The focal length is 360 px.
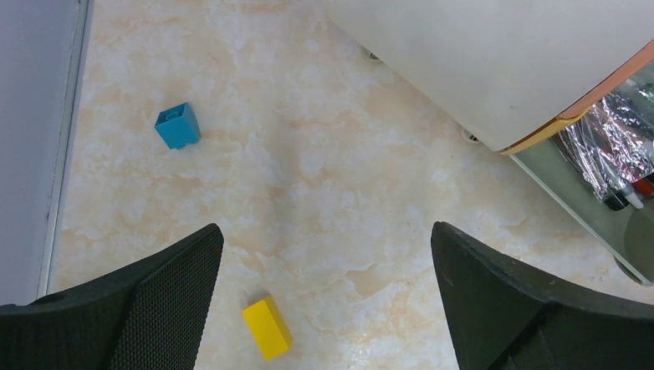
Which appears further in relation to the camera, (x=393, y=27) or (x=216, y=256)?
(x=393, y=27)

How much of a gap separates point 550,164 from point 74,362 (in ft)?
1.137

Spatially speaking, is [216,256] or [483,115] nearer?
[216,256]

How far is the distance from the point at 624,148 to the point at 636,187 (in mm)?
41

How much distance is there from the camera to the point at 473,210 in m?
0.342

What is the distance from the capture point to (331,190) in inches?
14.04

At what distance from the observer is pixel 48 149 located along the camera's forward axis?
430 millimetres

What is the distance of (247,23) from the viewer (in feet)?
1.252

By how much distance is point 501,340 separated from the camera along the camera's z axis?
8.9 cm

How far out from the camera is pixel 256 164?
1.201ft

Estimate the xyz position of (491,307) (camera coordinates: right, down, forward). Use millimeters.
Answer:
(43, 32, 95)

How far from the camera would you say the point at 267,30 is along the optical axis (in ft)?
1.243

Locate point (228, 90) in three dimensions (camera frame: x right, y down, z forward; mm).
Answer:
(-103, -99, 376)

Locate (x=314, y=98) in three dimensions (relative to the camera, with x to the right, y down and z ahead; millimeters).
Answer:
(-13, -88, 367)

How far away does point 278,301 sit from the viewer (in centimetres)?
35.1

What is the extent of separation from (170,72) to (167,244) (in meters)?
0.182

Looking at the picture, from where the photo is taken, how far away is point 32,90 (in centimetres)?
40.5

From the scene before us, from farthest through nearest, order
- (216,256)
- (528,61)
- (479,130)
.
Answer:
(479,130), (528,61), (216,256)

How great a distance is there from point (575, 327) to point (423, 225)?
0.943ft

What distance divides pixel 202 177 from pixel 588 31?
0.329 meters

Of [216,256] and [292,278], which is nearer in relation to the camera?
[216,256]

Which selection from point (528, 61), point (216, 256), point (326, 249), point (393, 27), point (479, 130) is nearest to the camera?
point (216, 256)

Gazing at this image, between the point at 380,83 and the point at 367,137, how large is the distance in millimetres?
56
